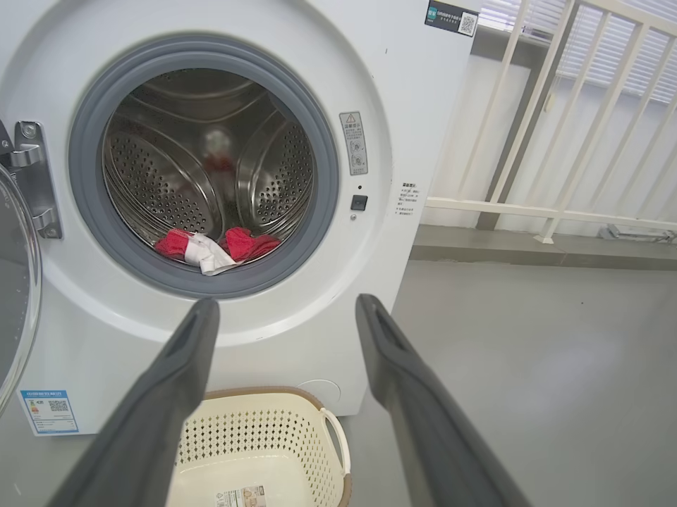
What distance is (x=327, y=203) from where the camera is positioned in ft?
1.538

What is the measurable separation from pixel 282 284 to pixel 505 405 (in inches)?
24.88

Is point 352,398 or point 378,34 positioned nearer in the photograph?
point 378,34

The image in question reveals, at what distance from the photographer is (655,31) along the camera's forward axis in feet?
4.373

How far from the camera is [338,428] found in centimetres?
50.2

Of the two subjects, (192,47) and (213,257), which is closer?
(192,47)

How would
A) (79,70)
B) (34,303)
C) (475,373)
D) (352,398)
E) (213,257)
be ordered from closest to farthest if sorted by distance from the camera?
(34,303)
(79,70)
(213,257)
(352,398)
(475,373)

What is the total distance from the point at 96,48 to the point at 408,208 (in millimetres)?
414

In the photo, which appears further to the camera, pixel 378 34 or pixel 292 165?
pixel 292 165

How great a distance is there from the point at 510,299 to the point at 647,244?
1.211m

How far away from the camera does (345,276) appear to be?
0.528m

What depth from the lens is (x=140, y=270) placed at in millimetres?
438

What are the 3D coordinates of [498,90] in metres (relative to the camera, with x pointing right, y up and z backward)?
(0.633, 0.648, -1.403)

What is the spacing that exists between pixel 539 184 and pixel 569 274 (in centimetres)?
41.7

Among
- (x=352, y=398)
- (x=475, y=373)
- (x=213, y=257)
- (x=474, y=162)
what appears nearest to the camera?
(x=213, y=257)

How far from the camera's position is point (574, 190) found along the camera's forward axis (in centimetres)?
165.3

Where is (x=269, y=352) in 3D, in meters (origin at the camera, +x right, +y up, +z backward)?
(-0.111, -0.159, -0.546)

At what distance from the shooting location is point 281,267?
0.499 meters

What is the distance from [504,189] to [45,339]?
5.710 feet

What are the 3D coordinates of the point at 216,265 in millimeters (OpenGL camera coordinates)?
(-191, -19, -523)

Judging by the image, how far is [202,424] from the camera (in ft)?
1.747

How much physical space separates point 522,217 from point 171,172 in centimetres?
166.8

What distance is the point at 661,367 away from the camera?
106.0 cm
